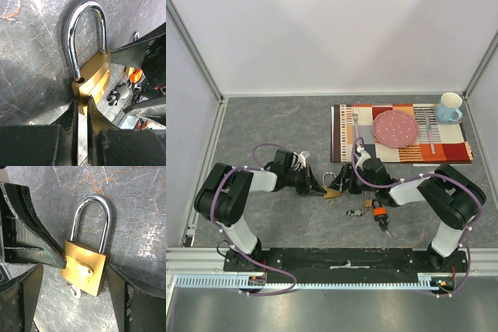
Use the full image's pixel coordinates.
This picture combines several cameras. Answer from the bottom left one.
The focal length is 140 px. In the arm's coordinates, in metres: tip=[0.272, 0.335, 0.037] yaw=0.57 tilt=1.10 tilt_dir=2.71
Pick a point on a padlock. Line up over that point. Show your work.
Padlock: pixel (84, 269)
Going straight down, the gripper lands at: (83, 266)
Error right in the picture ~ 0.002 m
Error up in the picture ~ -0.004 m
Picture right, in the arm's axes = (cos(yaw), sin(yaw)) = (cos(0.57), sin(0.57)) = (0.842, 0.540)
Picture up, in the arm's axes = (-sin(yaw), cos(yaw)) = (-0.540, 0.842)
Move = error right * picture right + error up * picture up = 0.002 * (0.842, 0.540) + (-0.004) * (-0.540, 0.842) = (0.004, -0.002) m
Target = tip + move = (0.272, 0.335) + (0.004, -0.002) = (0.276, 0.333) m
Distance to move = sqrt(0.004**2 + (-0.002)**2) = 0.004 m
Lined up already (within 0.02 m)? 0.004 < 0.02, so yes
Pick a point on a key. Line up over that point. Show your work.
Key: pixel (72, 290)
Going straight down, the gripper lands at: (83, 266)
Error right in the picture ~ -0.036 m
Error up in the picture ~ -0.040 m
Picture right, in the arm's axes = (cos(yaw), sin(yaw)) = (cos(0.57), sin(0.57)) = (0.842, 0.540)
Picture up, in the arm's axes = (-sin(yaw), cos(yaw)) = (-0.540, 0.842)
Move = error right * picture right + error up * picture up = -0.036 * (0.842, 0.540) + (-0.040) * (-0.540, 0.842) = (-0.009, -0.053) m
Target = tip + move = (0.272, 0.335) + (-0.009, -0.053) = (0.263, 0.282) m
Distance to move = sqrt((-0.009)**2 + (-0.053)**2) = 0.054 m
Lined up already (within 0.02 m)? 0.054 >= 0.02, so no
